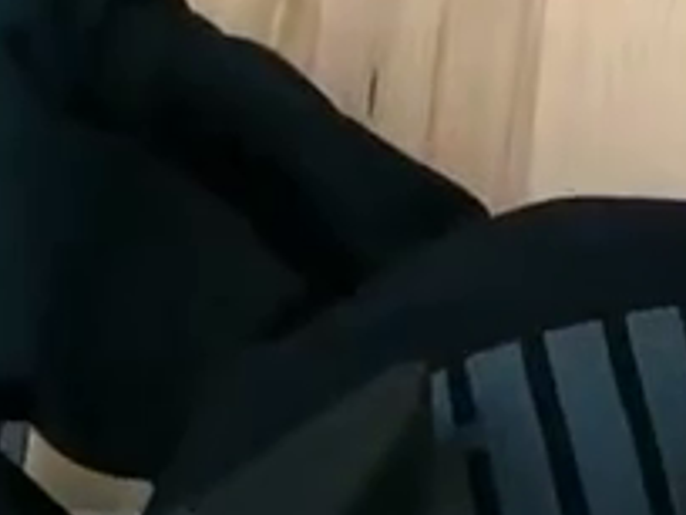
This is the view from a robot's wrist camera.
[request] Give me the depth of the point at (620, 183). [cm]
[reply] About 18.4 cm.
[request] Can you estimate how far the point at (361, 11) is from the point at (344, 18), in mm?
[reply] About 4 mm.
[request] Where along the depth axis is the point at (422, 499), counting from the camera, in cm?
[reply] About 9.9 cm.
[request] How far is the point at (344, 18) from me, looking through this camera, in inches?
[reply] About 8.4 in.
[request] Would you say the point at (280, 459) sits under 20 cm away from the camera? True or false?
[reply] True.
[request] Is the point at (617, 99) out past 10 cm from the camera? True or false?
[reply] True.
